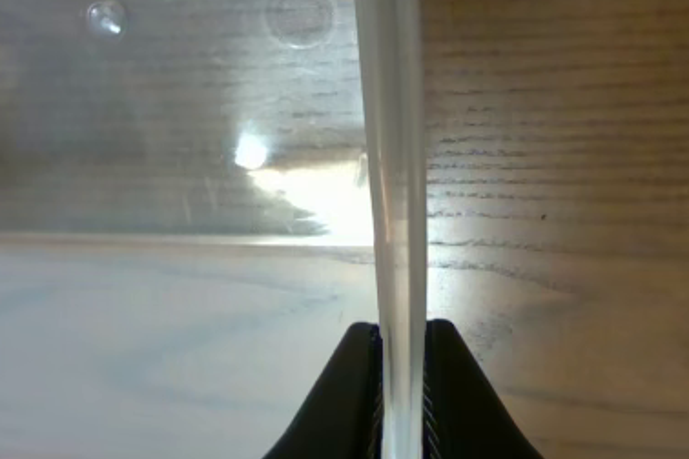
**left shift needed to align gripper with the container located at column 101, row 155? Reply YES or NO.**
YES

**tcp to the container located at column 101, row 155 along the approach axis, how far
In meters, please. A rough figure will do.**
0.11

